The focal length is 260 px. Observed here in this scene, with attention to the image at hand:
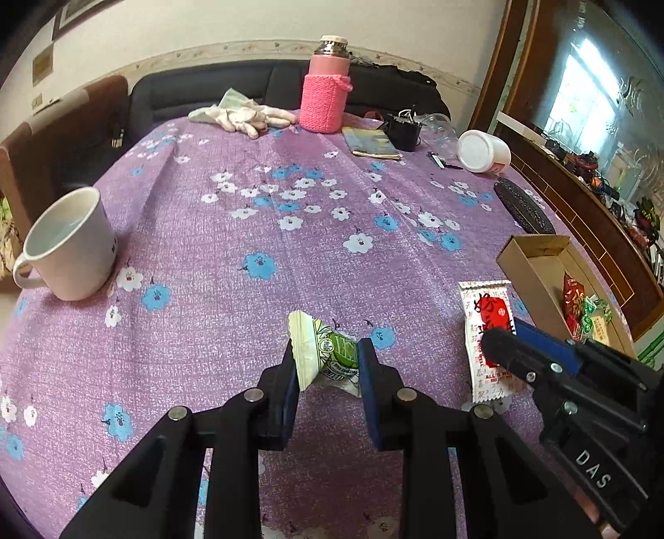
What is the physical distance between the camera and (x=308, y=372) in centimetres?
9.4

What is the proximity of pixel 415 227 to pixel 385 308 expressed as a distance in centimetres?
10.7

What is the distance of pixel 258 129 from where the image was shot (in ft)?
1.216

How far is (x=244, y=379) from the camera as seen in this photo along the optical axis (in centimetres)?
13.7

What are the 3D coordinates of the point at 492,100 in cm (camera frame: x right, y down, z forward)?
(101.2, -111.0, 105.1)

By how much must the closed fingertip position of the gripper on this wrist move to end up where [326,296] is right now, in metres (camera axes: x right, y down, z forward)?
(-0.003, -0.022, 0.054)

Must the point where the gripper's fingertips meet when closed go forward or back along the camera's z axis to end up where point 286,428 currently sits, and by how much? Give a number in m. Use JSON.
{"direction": "back", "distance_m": 0.058}

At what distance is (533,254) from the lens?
26.3 cm

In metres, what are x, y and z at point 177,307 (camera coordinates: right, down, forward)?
(-0.108, 0.020, 0.158)

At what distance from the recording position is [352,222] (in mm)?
237

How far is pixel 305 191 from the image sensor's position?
268 mm

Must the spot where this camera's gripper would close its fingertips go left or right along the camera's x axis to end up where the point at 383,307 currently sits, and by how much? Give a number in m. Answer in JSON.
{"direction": "right", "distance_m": 0.039}

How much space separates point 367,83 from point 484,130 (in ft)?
2.650

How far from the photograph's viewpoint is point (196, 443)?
0.061 meters

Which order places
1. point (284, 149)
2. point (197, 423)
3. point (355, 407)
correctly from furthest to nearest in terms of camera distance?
point (284, 149), point (355, 407), point (197, 423)

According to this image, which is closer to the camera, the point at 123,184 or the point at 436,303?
the point at 436,303

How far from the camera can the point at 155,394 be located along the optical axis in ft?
0.379

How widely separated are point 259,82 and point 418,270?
130.9 centimetres

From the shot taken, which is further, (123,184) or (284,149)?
(284,149)

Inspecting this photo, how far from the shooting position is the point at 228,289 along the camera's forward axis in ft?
0.576

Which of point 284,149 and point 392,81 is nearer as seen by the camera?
point 284,149

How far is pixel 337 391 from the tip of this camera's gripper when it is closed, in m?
0.035

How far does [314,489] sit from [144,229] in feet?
0.792

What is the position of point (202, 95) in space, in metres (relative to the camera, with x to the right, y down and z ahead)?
(-0.658, -0.947, 0.940)

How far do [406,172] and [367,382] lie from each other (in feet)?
1.099

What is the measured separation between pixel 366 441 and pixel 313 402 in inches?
1.54

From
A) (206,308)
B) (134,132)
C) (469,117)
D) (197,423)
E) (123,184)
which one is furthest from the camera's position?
(469,117)
